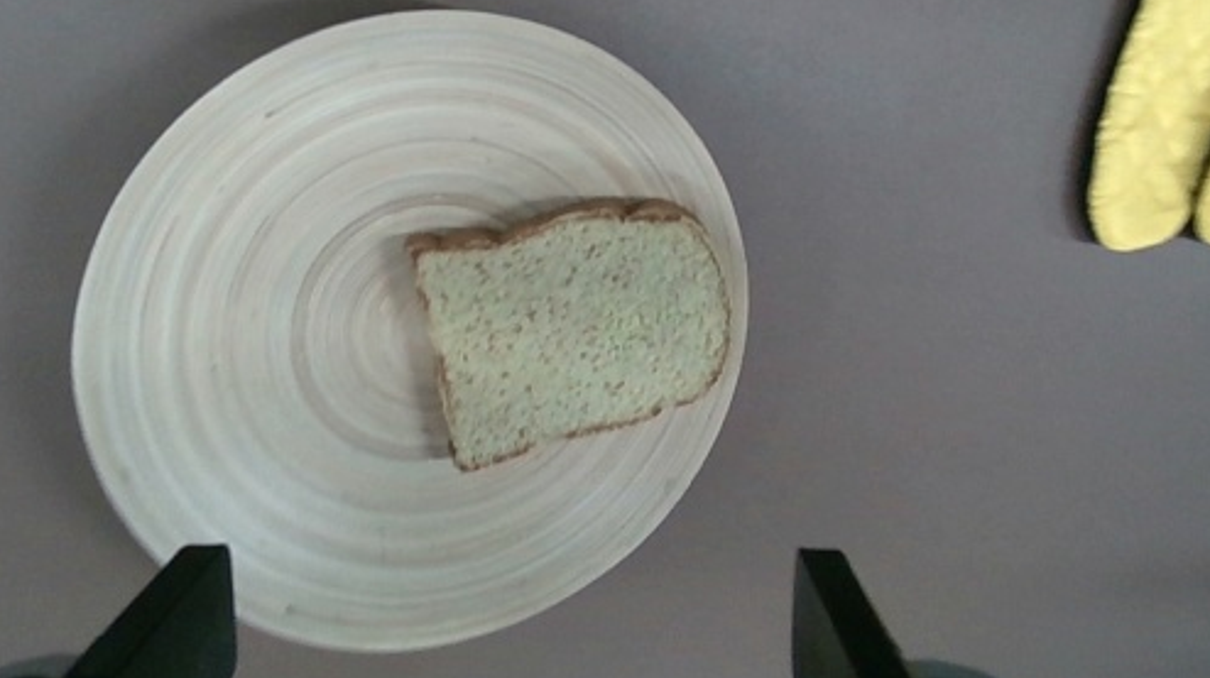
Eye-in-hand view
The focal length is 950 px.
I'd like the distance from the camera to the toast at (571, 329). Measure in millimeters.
446
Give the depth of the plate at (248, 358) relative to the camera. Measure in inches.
16.5
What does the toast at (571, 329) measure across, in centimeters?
14.0
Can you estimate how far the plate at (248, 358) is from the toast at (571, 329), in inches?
5.7
